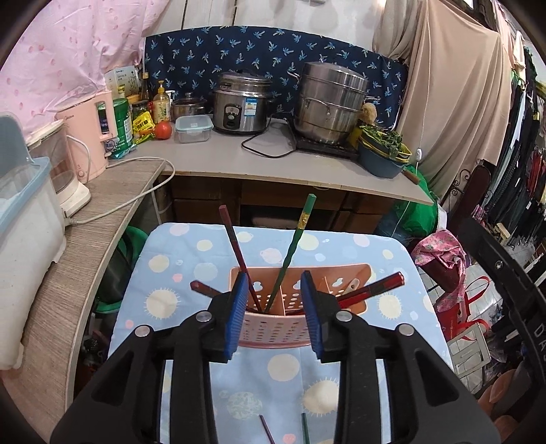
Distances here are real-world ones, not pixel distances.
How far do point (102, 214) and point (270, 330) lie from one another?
0.425m

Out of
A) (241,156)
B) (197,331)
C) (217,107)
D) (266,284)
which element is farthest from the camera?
(217,107)

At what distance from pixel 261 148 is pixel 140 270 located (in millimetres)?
599

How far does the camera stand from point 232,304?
0.287 feet

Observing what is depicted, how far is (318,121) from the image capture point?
73.3cm

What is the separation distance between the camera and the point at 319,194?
81.1cm

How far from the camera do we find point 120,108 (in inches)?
19.15

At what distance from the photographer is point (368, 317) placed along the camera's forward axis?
0.354 m

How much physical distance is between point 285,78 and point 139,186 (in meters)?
0.886

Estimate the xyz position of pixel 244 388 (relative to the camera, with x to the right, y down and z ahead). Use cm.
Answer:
(-4.5, 25.2, 24.1)

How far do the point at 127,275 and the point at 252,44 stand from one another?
1126mm

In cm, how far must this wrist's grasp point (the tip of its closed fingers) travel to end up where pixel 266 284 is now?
14.8

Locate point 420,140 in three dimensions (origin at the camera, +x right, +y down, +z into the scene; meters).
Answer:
(0.821, -0.451, 0.896)

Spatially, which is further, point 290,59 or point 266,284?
point 290,59

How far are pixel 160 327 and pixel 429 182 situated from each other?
5.354 ft

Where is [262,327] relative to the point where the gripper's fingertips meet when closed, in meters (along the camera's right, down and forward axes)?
(-0.013, 0.095, 0.103)

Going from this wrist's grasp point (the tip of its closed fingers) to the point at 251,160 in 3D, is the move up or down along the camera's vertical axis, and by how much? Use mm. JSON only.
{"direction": "up", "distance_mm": 239}

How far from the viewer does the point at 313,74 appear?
25.22 inches

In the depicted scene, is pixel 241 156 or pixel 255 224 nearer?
pixel 241 156

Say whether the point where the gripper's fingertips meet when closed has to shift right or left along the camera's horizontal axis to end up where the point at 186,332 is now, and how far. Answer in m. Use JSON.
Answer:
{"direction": "left", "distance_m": 0.032}

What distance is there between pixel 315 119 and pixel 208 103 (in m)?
0.590

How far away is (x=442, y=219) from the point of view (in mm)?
934

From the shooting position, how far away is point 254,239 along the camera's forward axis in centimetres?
47.3

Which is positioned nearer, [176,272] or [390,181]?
[176,272]

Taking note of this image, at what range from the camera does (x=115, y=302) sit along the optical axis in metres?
0.464

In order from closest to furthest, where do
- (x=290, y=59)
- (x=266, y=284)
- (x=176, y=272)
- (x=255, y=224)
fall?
(x=266, y=284) < (x=176, y=272) < (x=290, y=59) < (x=255, y=224)

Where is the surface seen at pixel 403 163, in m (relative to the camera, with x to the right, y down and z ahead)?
(0.519, -0.234, 0.704)
